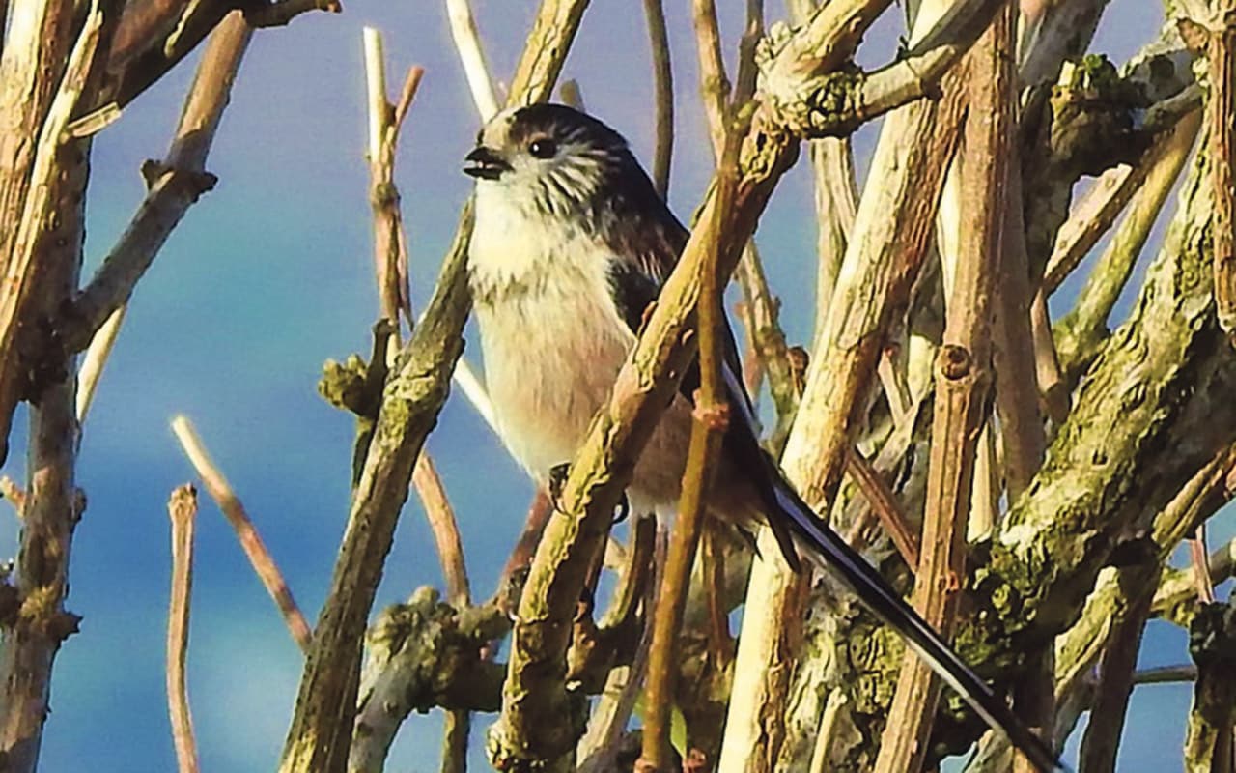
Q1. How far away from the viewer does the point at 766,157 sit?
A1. Depth: 42.0cm.

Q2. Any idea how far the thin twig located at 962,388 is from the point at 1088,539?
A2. Approximately 7.6cm.

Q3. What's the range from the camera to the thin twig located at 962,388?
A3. Its depth is about 44.7cm.

